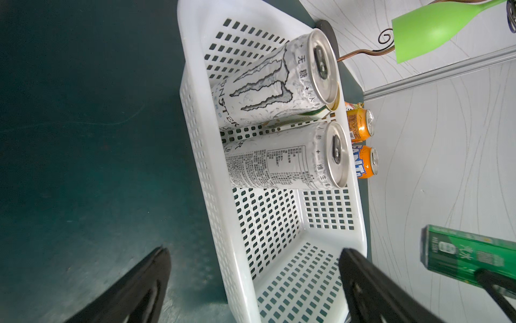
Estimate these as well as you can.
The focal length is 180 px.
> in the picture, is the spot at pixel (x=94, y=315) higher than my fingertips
Nope.
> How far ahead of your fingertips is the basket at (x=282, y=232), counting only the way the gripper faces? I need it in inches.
About 6.3 in along the axis.
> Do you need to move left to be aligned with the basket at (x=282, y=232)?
Nope
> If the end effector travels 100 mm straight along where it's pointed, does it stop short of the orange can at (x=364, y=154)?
Yep
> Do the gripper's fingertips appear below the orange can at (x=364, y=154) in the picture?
Yep.
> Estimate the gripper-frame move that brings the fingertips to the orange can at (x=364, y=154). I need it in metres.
The gripper should go 0.212 m right, 0.068 m down and 0.253 m forward.
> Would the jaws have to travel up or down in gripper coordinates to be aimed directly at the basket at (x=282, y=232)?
In the end effector's frame, pointing straight at the basket at (x=282, y=232) requires the gripper to move down.
